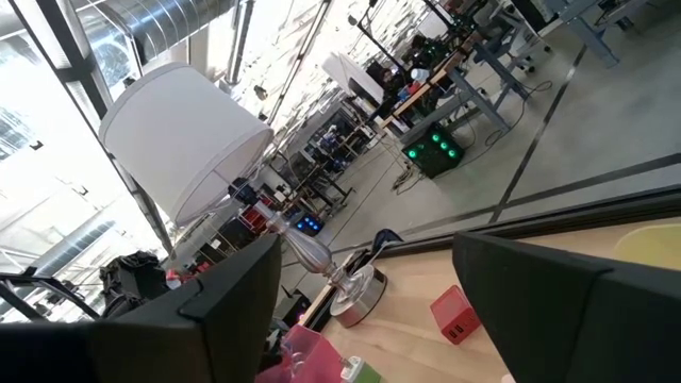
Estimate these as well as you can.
The distance between the camera and the spot at <611, 19> comes out to two hundred sixty-three centimetres.
Looking through the camera, the spot at <507, 211> is about two hundred sixteen centimetres away.
Seen from the camera, the spot at <574, 29> lies at a depth of two hundred fifty-two centimetres.
